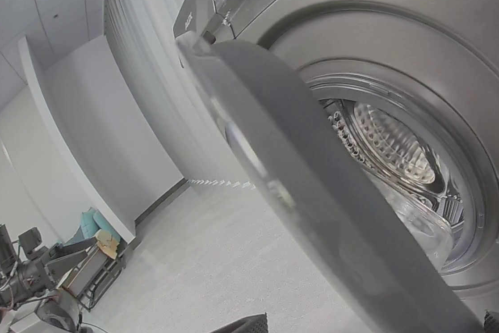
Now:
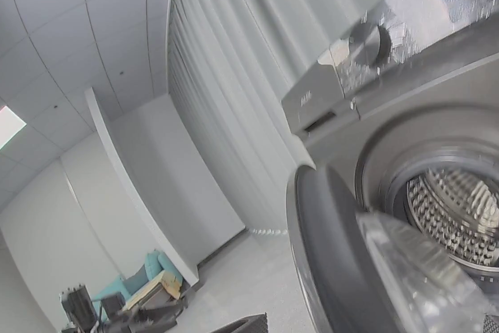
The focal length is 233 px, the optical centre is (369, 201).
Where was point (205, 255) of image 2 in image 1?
[142, 210]
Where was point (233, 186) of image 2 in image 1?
[169, 133]
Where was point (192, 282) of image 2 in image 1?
[129, 239]
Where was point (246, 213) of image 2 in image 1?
[183, 162]
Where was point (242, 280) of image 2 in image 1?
[178, 235]
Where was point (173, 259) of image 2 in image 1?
[108, 217]
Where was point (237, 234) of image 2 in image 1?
[175, 186]
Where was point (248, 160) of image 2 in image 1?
[180, 104]
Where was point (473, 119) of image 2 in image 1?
[358, 26]
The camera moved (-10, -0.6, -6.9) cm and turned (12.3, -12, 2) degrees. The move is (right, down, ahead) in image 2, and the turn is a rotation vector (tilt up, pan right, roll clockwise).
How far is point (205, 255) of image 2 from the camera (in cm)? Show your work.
Match in image 1: (142, 210)
Lens distortion: too large to triangulate
Estimated depth ≈ 309.6 cm
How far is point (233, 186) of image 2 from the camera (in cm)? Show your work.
Match in image 1: (169, 133)
Lens distortion: too large to triangulate
Estimated depth ≈ 287.4 cm
